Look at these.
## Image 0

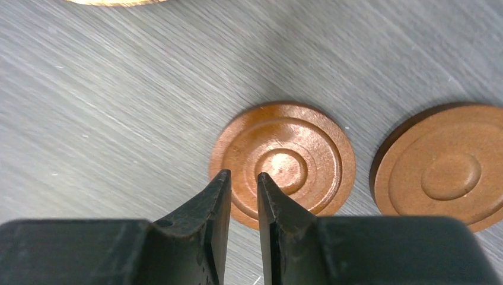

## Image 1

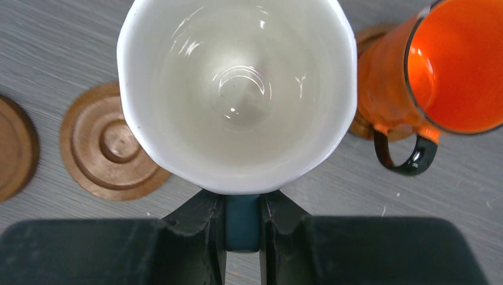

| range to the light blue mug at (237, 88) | 12cm |
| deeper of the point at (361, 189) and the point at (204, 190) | The point at (361, 189) |
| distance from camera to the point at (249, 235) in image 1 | 10cm |
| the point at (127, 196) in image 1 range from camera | 24cm |
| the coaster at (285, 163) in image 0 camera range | 19cm |
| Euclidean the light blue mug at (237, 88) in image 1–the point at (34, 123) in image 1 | 23cm |
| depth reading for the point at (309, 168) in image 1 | 9cm |
